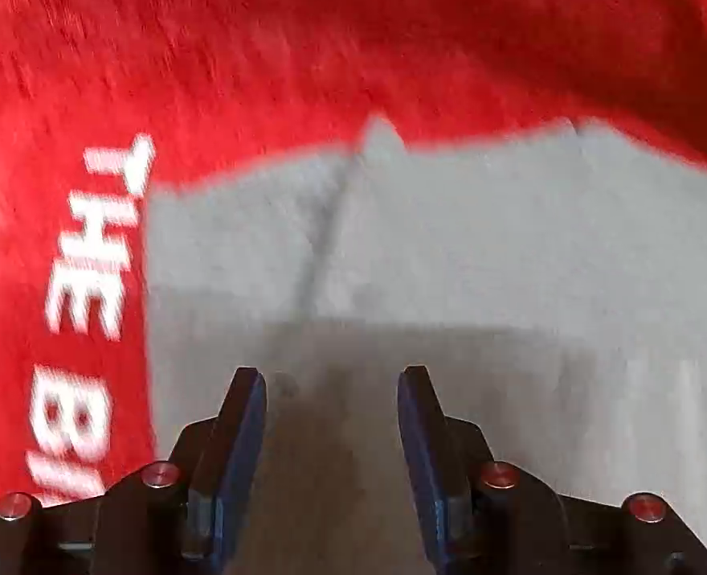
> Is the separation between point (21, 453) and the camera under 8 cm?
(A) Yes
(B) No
B
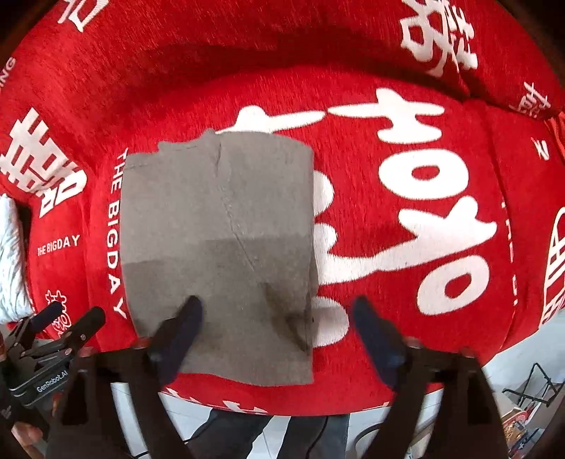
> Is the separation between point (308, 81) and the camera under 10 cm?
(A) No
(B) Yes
A
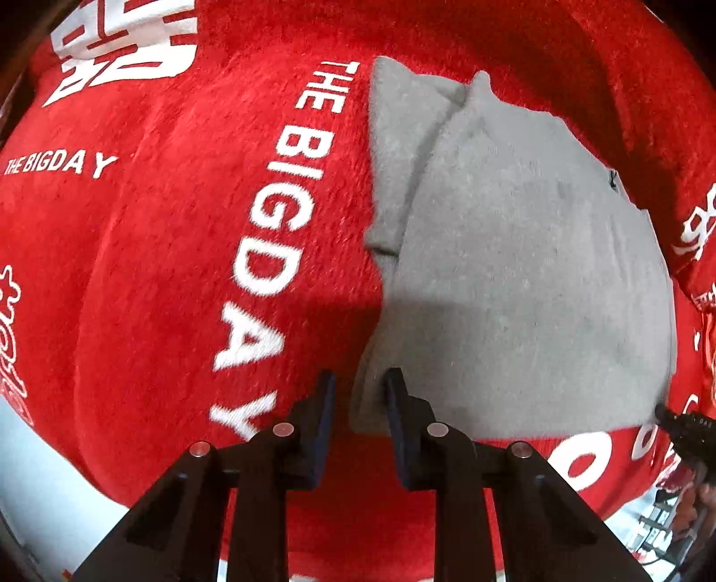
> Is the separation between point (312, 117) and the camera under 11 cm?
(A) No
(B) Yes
A
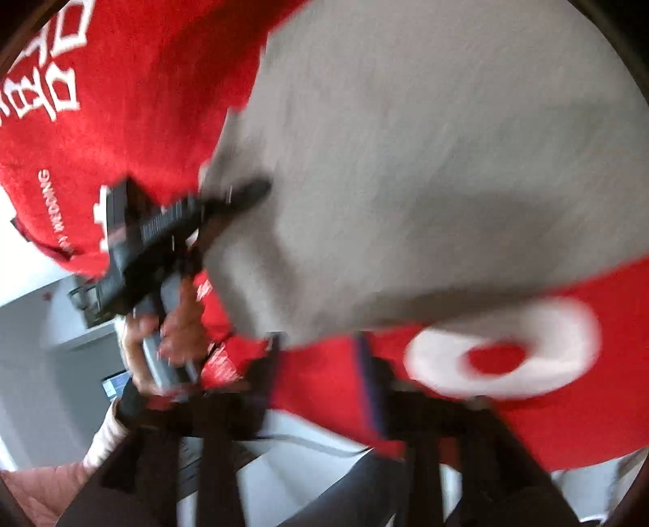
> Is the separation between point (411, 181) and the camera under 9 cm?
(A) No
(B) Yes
A
